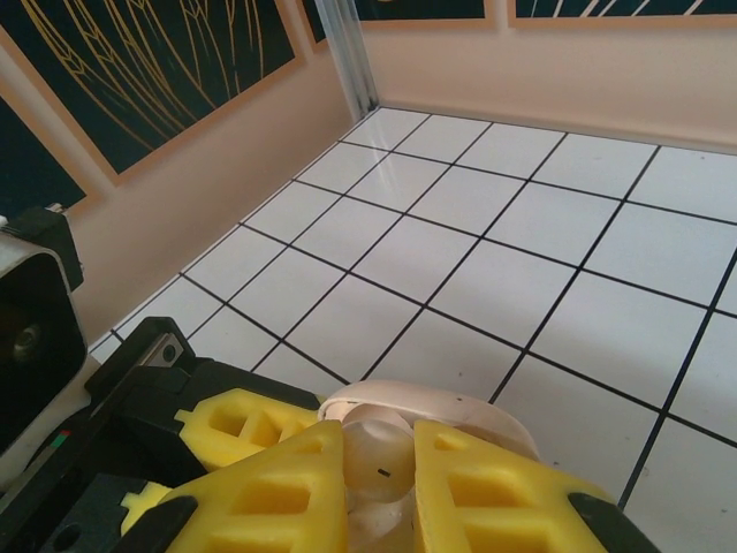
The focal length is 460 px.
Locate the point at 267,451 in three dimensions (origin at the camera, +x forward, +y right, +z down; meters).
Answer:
(0.078, -0.017, 0.029)

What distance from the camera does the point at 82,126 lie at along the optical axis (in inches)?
19.85

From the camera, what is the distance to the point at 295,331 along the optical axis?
445 mm

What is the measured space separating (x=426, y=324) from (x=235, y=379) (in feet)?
0.940

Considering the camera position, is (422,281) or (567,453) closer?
(567,453)

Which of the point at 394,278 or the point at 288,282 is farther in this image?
the point at 288,282

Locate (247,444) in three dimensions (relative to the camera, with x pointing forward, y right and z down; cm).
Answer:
(12.2, -3.3, 4.4)

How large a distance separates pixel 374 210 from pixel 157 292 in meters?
0.281

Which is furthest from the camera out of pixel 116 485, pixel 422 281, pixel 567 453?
pixel 422 281

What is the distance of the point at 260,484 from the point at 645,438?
0.307 m

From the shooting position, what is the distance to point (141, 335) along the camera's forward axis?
156 millimetres

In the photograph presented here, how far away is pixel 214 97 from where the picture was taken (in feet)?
1.979

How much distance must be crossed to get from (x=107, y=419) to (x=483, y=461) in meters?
0.106

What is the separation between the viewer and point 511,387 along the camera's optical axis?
344 millimetres

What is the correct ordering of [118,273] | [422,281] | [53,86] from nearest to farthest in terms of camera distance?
[422,281] → [53,86] → [118,273]

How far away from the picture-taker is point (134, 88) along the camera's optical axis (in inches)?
20.89

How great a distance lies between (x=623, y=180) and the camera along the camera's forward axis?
1.515ft

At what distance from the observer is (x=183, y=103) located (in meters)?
0.577

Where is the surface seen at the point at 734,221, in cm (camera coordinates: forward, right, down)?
(39.1, 31.7, -5.2)

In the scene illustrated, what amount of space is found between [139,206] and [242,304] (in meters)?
0.213

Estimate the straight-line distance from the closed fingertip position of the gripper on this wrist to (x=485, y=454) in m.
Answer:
0.026

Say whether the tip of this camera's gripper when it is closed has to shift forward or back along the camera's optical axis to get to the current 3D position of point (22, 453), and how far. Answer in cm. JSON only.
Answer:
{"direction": "forward", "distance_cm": 2.3}

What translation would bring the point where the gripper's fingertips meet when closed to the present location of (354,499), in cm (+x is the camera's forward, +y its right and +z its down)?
(-0.5, -0.5, 0.8)

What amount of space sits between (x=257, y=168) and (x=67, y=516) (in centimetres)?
62.5

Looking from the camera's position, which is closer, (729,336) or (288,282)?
(729,336)

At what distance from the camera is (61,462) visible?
0.116 metres

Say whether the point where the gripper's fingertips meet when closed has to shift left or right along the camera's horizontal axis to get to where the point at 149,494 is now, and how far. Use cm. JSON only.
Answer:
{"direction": "left", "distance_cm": 5.5}
